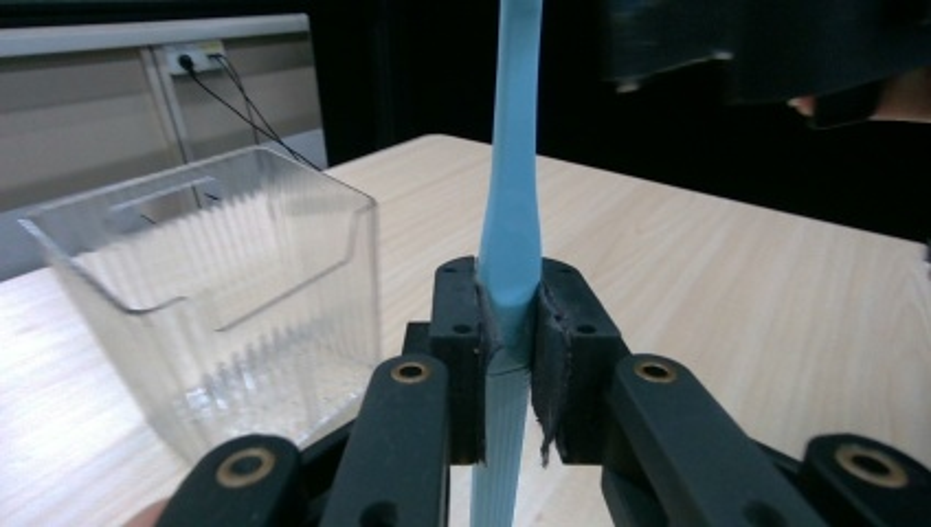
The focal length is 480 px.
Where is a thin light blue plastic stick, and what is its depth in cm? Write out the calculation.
Location: (508, 253)
Opposite edges: (479, 262), (540, 264)
Span in the image = √((540 - 479)² + (264 - 262)²) = 61 px
Physical span ≈ 1.2 cm
Depth = focal length × physical span / span in the image = 480 × 1.2 / 61 = 9.4 cm
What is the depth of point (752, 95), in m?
0.081
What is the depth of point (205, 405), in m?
0.178
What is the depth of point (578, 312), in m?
0.082
